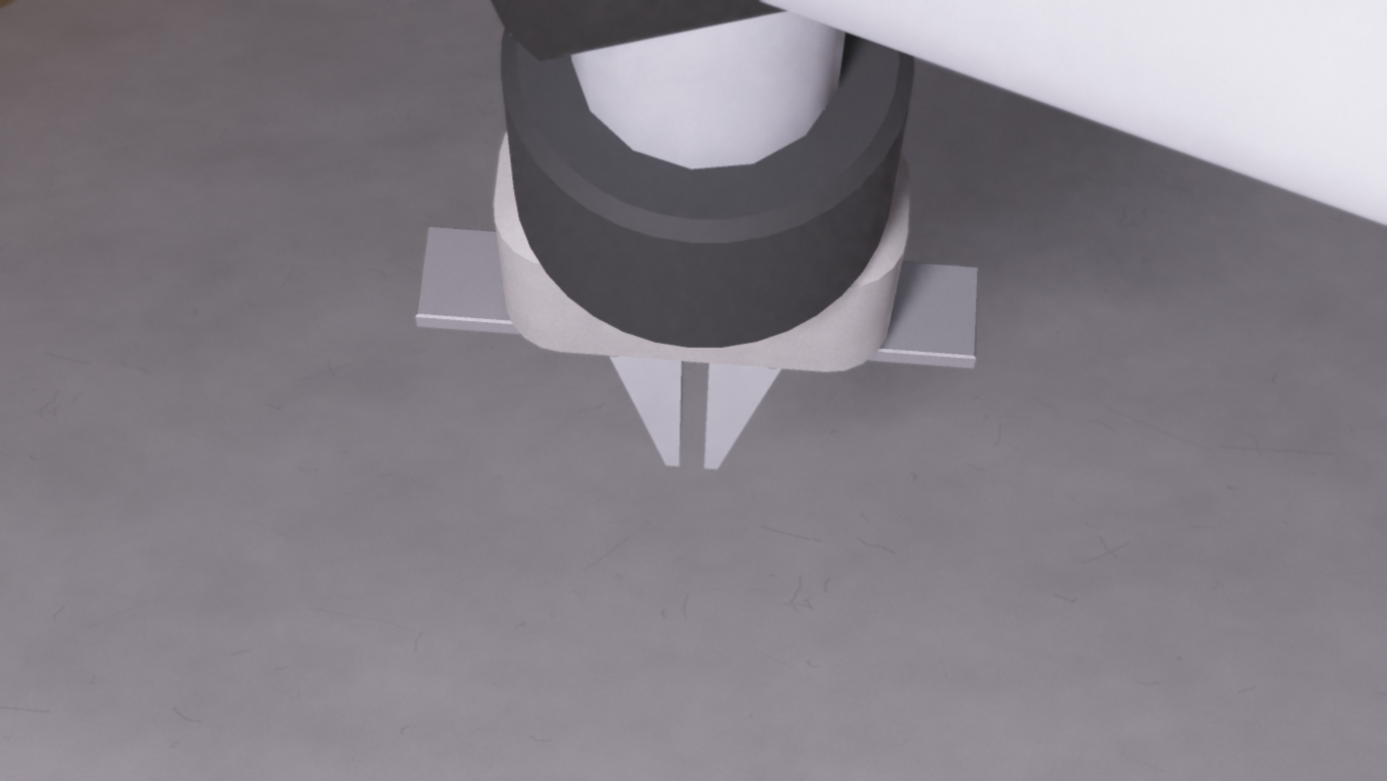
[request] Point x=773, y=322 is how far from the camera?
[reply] 19.1 inches
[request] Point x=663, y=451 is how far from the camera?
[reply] 24.8 inches
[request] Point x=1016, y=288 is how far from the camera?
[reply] 39.9 inches
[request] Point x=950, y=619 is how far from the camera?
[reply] 31.9 inches
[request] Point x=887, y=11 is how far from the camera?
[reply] 13.1 inches
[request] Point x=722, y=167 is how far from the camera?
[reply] 17.8 inches
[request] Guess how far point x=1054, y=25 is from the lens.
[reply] 11.8 inches
